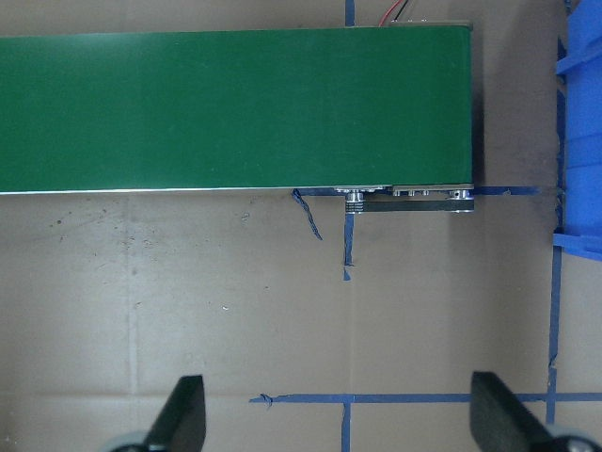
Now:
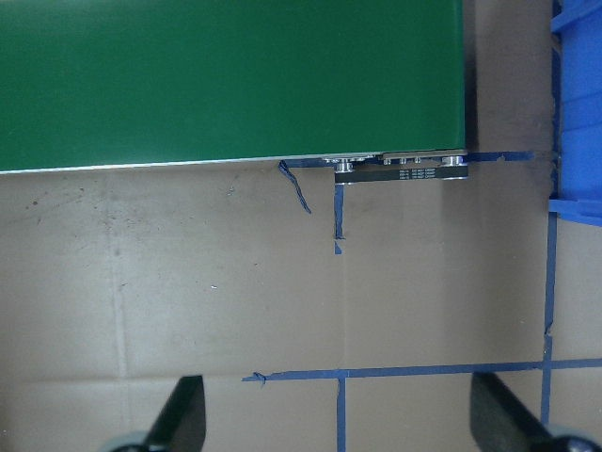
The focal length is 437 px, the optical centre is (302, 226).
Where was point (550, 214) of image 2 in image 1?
[555, 248]
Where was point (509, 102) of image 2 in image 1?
[515, 139]
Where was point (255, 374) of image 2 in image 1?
[262, 395]
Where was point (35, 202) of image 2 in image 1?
[59, 221]
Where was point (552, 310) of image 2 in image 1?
[556, 342]
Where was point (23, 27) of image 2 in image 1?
[60, 59]
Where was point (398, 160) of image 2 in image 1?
[407, 192]
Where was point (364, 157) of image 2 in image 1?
[374, 188]
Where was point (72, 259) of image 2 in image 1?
[91, 276]
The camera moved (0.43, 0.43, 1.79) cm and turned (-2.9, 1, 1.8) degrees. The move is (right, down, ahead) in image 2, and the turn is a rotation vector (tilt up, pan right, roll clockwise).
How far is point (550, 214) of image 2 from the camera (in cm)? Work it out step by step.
Same point in image 1: (555, 248)
Lens distortion: small
With the camera's turn undone = (555, 248) rotated by (2.9, -1, -1.8) degrees = (545, 218)
Disparity in x = 545 − 550 = -5 px, too small to triangulate
Depth ≈ 48.4 cm
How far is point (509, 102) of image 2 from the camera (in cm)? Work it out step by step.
Same point in image 1: (515, 139)
Lens distortion: small
With the camera's turn undone = (515, 139) rotated by (2.9, -1, -1.8) degrees = (505, 110)
Disparity in y = 110 − 102 = 8 px, too small to triangulate
Depth ≈ 47.1 cm
